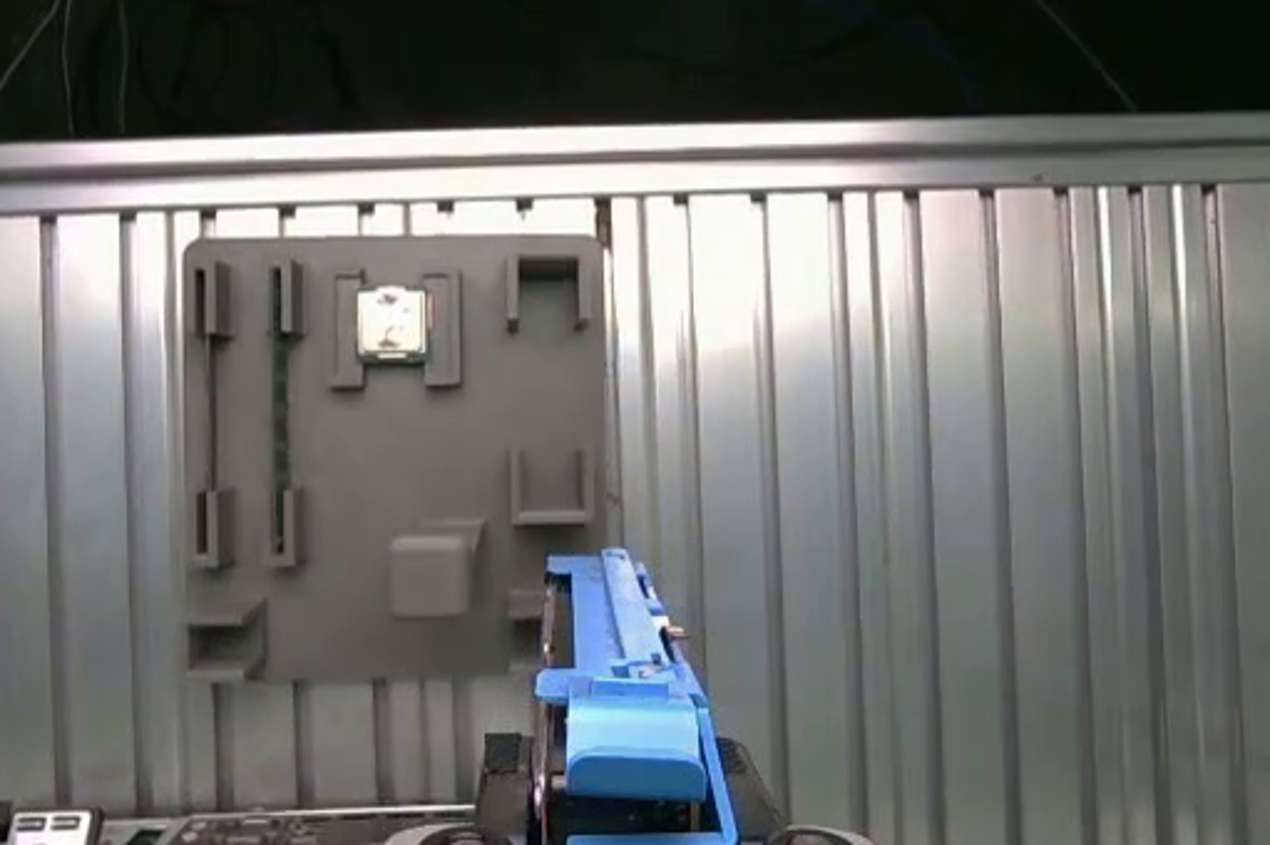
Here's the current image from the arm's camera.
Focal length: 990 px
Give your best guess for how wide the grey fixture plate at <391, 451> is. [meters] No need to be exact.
0.20 meters
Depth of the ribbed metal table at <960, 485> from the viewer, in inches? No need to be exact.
20 inches
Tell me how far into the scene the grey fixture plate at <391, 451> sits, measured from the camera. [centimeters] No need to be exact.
48 centimeters
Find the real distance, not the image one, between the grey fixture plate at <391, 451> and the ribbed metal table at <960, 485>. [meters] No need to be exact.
0.29 meters
